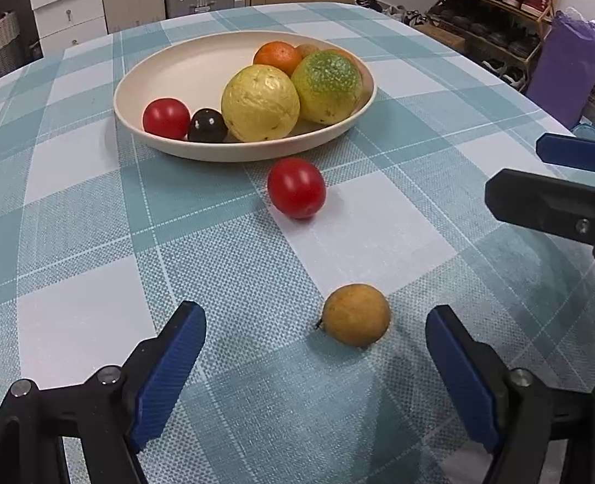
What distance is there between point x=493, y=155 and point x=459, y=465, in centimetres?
21.8

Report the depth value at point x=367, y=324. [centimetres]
12.0

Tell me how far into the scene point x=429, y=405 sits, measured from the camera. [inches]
4.7

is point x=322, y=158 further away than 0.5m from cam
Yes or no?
No.

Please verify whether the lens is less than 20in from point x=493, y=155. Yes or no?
Yes.

